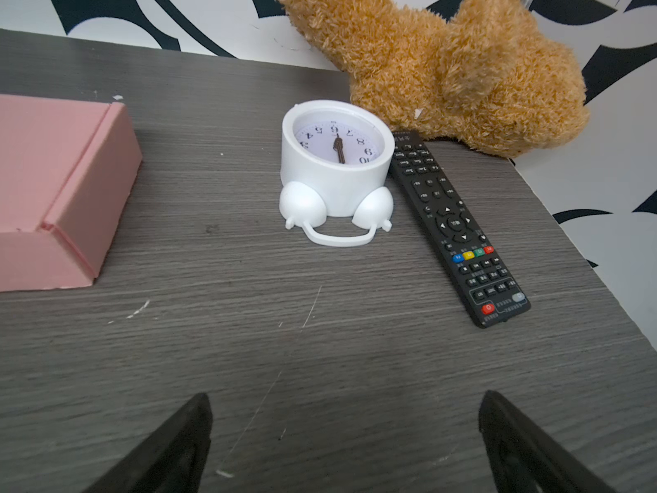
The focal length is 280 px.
Query: What distance along the pointing axis separates the jaws from the black remote located at (454, 225)?
Options: 2.5 inches | 1.1 inches | 5.5 inches
Result: 5.5 inches
Query: What distance along the pointing axis separates the jaws from the brown teddy bear located at (441, 66)?
Options: 15.2 inches | 8.2 inches | 4.4 inches | 2.4 inches
Result: 8.2 inches
Query: With respect to the gripper, is the brown teddy bear located at (441, 66) located on the left or on the right?
Options: right | left
Result: right
Query: How far vertically does the brown teddy bear located at (441, 66) sit from the gripper's forward line, in the gripper's own frame?
Options: 4.4 inches up | 4.4 inches down
Result: 4.4 inches up
Query: Does the end effector need a leftward or rightward shift to align with the black remote located at (454, 225)?
Options: left | right
Result: right
